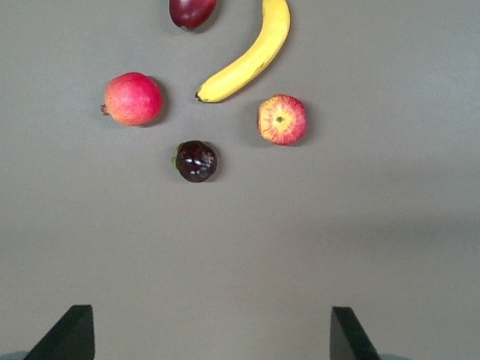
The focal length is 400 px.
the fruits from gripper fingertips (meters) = 0.412
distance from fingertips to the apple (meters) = 0.403
